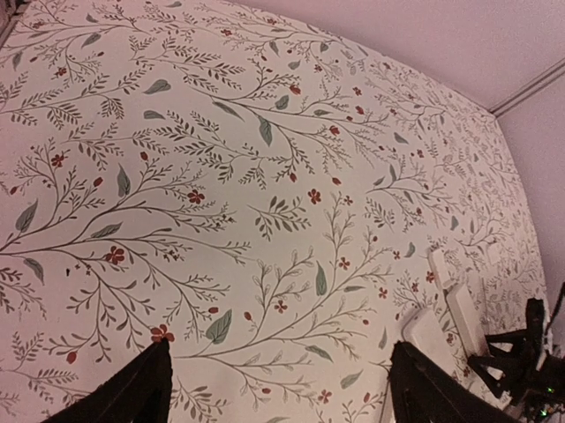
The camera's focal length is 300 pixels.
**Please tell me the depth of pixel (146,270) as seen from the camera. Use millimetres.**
230 millimetres.

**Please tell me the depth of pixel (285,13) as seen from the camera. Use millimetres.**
433 millimetres.

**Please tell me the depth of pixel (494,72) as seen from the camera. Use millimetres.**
587 millimetres.

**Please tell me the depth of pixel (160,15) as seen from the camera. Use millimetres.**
326 millimetres.

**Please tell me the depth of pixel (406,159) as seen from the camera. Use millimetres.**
422 millimetres.

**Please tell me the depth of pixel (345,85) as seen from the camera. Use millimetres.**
423 millimetres.

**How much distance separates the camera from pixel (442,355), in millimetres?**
307 millimetres.

